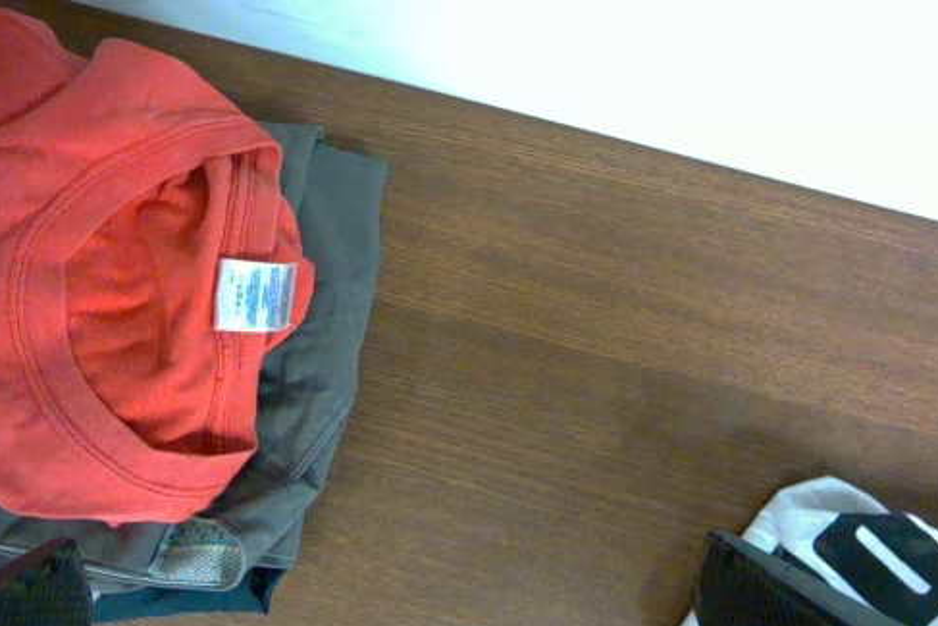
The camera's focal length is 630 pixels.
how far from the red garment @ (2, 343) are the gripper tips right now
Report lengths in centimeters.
25.4
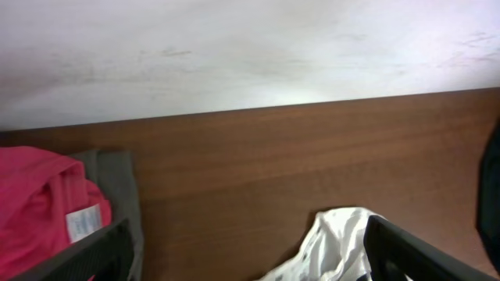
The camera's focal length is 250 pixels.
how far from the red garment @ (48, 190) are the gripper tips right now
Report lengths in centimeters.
33.1
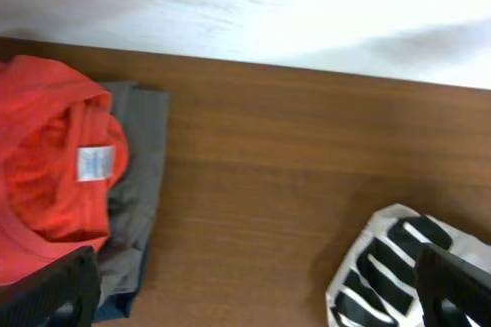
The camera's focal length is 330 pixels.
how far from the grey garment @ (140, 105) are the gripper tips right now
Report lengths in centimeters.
35.5
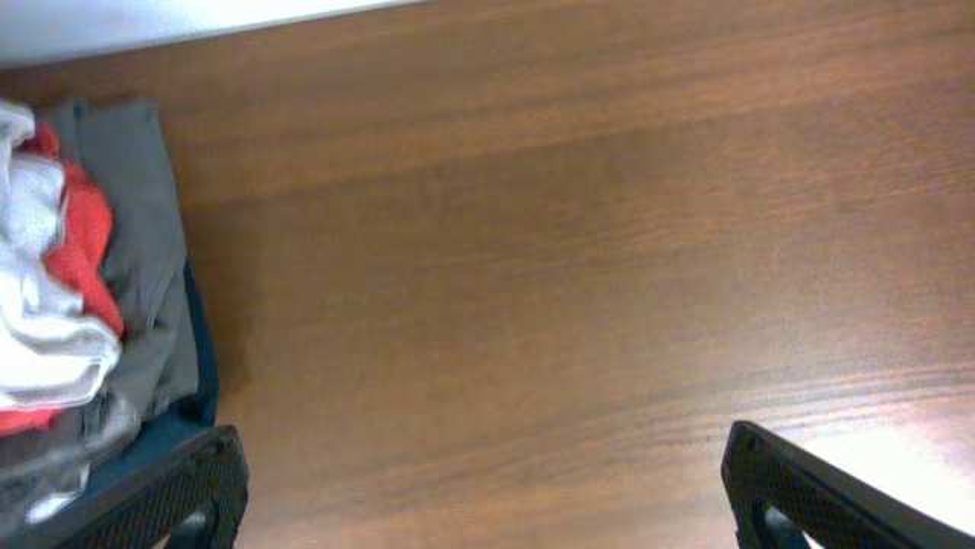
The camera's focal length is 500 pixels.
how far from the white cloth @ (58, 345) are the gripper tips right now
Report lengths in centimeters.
32.9
